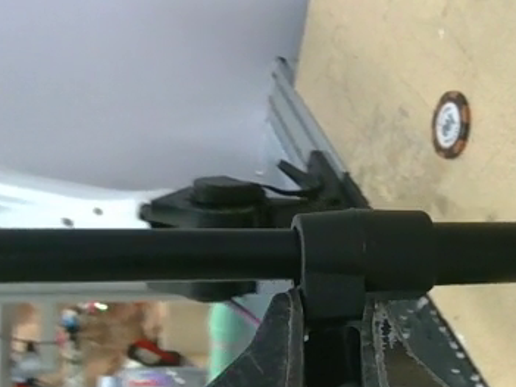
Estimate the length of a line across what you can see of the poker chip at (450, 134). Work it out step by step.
Real size ≈ 3.9 cm
Edge pixels: (450, 91), (450, 158)
Size in pixels = 158 − 91 = 67 px
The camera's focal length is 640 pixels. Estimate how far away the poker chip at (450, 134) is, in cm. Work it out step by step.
Depth = focal length × real size ÷ size in pixels = 640 × 3.9 ÷ 67 = 37.3 cm
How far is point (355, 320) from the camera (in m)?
0.130
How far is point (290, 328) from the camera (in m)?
0.120
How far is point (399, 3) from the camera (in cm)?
44.6
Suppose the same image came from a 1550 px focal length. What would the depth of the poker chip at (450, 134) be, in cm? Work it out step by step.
Depth = focal length × real size ÷ size in pixels = 1550 × 3.9 ÷ 67 = 90.2 cm
